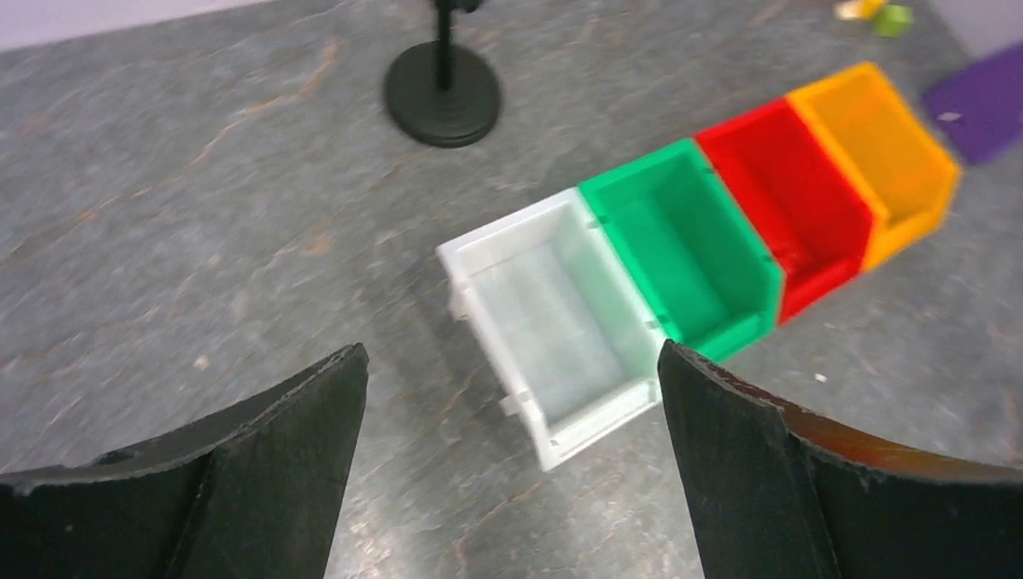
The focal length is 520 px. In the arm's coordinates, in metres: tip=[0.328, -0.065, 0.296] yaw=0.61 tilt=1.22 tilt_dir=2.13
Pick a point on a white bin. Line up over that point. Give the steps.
White bin: pixel (544, 294)
Going straight down, the gripper lands at: (468, 435)
Offset right in the picture ≈ 0.064 m
Offset up in the picture ≈ 0.121 m
Picture right, in the arm's axes = (cos(yaw), sin(yaw)) = (cos(0.61), sin(0.61)) = (0.820, 0.573)
Picture up, in the arm's axes = (-sin(yaw), cos(yaw)) = (-0.573, 0.820)
Move = offset right × picture right + offset up × picture up = 0.064 × (0.820, 0.573) + 0.121 × (-0.573, 0.820) = (-0.017, 0.136) m
Goal = tip + move = (0.328, -0.065) + (-0.017, 0.136) = (0.311, 0.071) m
Distance to move = √((-0.017)² + 0.136²) = 0.137 m
Lined up before the move (within 0.02 m)? 0.137 ≥ 0.02, so no
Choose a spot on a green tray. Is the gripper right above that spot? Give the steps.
Green tray: pixel (694, 253)
Going straight down, the gripper lands at: (468, 435)
Offset right in the picture ≈ 0.209 m
Offset up in the picture ≈ 0.168 m
Picture right, in the arm's axes = (cos(yaw), sin(yaw)) = (cos(0.61), sin(0.61)) = (0.820, 0.573)
Picture up, in the arm's axes = (-sin(yaw), cos(yaw)) = (-0.573, 0.820)
Move = offset right × picture right + offset up × picture up = 0.209 × (0.820, 0.573) + 0.168 × (-0.573, 0.820) = (0.075, 0.258) m
Goal = tip + move = (0.328, -0.065) + (0.075, 0.258) = (0.403, 0.193) m
Distance to move = √(0.075² + 0.258²) = 0.269 m
Lined up (within 0.02 m)? 0.269 ≥ 0.02, so no
